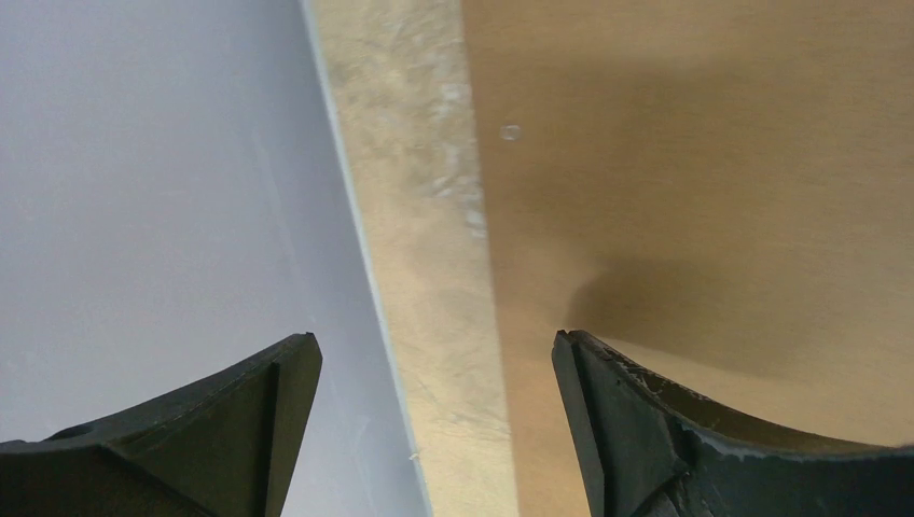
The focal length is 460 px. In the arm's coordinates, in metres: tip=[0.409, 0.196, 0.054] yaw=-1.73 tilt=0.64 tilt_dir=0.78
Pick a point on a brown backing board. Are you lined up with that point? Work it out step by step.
Brown backing board: at (700, 183)
Spot straight below the gripper: (490, 294)
Offset right in the picture ≈ 0.061 m
Offset up in the picture ≈ 0.053 m
Picture right, in the arm's axes = (cos(yaw), sin(yaw)) = (cos(-1.73), sin(-1.73)) = (-0.159, -0.987)
Picture up, in the arm's axes = (-sin(yaw), cos(yaw)) = (0.987, -0.159)
Move = offset right · picture right + offset up · picture up = 0.061 · (-0.159, -0.987) + 0.053 · (0.987, -0.159) = (0.043, -0.069) m
Goal = tip + move = (0.409, 0.196) + (0.043, -0.069) = (0.452, 0.127) m
Distance to move = √(0.043² + (-0.069)²) = 0.081 m
Lined up (within 0.02 m)? 0.081 ≥ 0.02, so no
